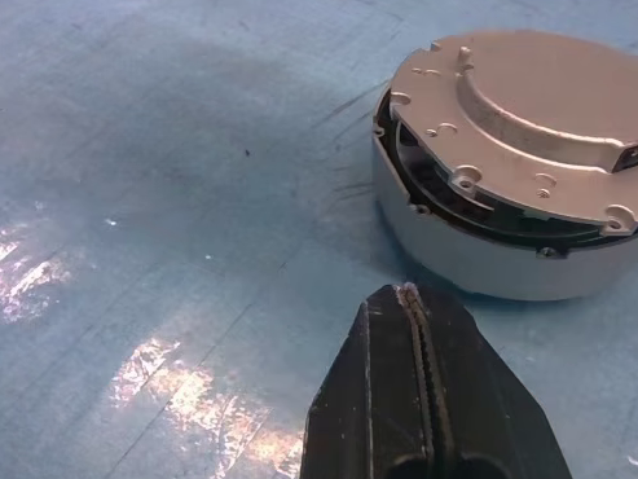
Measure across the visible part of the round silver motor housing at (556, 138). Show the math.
Physical size: about 8.0 cm
Edge pixels: (556, 35), (556, 299)
Apparent size = 299 - 35 = 264 px
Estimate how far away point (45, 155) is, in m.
0.20
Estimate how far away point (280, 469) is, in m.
0.13
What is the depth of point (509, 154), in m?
0.13
